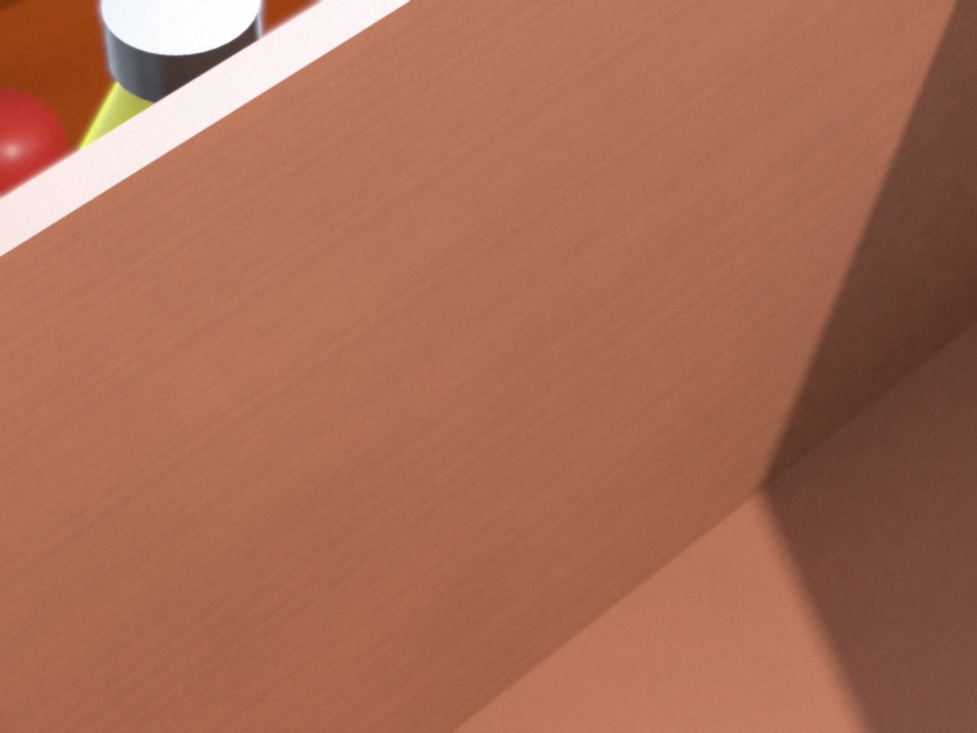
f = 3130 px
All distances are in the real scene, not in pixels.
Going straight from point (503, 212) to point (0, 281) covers 5 inches.
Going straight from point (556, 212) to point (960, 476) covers 7 inches.
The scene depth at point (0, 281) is 20 inches.
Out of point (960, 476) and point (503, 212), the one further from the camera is point (960, 476).
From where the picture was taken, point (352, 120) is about 22 inches away.
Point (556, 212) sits 24 inches from the camera.
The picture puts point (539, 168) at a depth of 24 inches.
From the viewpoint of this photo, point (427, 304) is 24 inches away.
